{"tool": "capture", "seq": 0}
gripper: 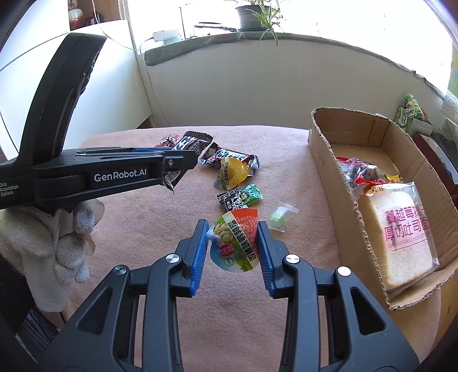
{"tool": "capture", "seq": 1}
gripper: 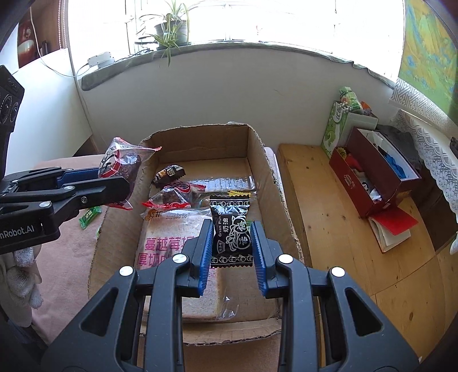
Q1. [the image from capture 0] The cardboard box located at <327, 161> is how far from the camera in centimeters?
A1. Approx. 16.5 centimetres.

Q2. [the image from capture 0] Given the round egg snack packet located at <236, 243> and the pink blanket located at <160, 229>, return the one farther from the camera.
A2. The pink blanket.

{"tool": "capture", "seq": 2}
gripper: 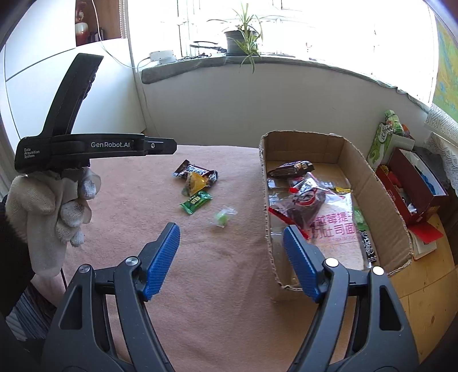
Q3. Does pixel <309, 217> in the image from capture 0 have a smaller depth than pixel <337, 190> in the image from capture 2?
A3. Yes.

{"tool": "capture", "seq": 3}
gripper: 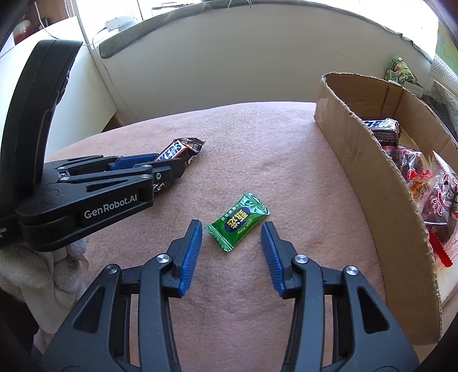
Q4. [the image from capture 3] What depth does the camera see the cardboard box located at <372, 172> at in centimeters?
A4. Approx. 9.2 centimetres.

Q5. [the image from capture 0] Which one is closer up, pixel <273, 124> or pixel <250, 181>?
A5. Pixel <250, 181>.

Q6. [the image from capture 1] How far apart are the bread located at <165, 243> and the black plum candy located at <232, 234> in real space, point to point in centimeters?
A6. Approx. 6.8 centimetres.

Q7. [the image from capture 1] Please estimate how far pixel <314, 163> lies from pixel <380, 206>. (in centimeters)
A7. Approx. 32.7 centimetres.

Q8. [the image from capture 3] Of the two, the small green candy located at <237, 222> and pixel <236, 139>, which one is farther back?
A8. Pixel <236, 139>.

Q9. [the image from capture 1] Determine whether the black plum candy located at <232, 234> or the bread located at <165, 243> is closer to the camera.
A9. The black plum candy.

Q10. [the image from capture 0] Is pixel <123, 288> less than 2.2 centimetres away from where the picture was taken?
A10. No.

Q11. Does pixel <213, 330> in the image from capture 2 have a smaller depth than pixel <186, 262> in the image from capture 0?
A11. No.

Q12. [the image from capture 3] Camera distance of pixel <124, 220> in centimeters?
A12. Approx. 14.6 centimetres.

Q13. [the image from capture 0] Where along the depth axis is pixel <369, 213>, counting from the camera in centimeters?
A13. Approx. 12.7 centimetres.

